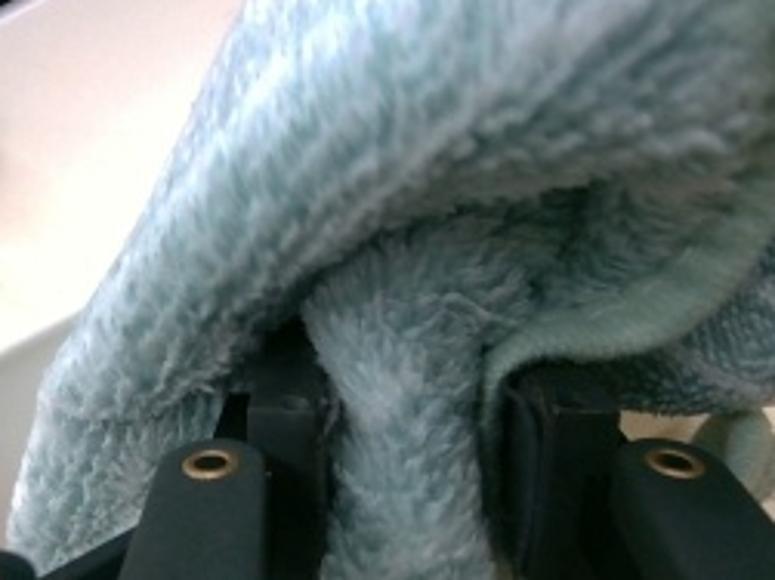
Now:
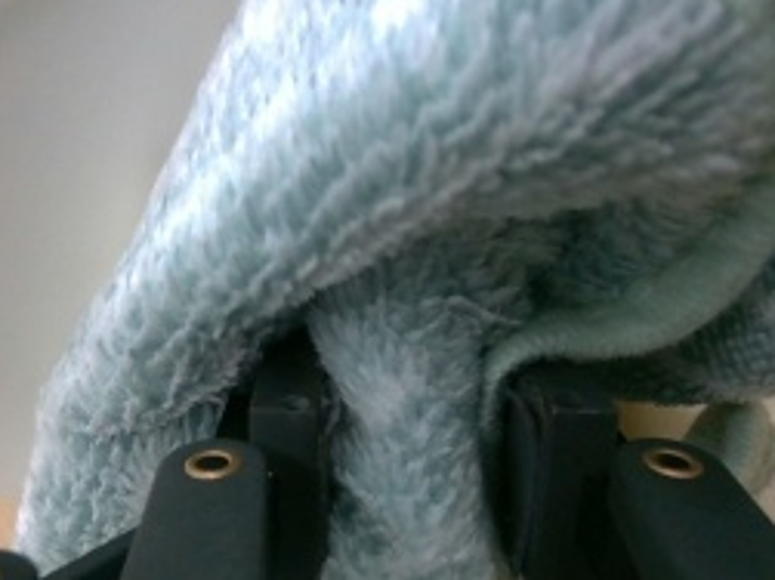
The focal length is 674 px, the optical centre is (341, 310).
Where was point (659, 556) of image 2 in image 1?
on the gripper
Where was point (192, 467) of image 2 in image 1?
on the gripper
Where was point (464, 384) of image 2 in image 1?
moved
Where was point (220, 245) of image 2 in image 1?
moved
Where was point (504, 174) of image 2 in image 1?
moved
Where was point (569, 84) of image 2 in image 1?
moved
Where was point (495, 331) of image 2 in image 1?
moved
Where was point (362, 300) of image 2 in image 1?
moved
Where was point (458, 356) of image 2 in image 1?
moved
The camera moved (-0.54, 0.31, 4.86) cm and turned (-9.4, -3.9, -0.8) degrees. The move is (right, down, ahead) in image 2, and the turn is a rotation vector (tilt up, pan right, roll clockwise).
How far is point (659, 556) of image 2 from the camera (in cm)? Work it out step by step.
Match in image 1: it moves with the camera, so can't triangulate
Depth by eye ≈ 5.7 cm
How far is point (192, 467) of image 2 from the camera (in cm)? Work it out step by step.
Match in image 1: it moves with the camera, so can't triangulate
Depth by eye ≈ 7.0 cm
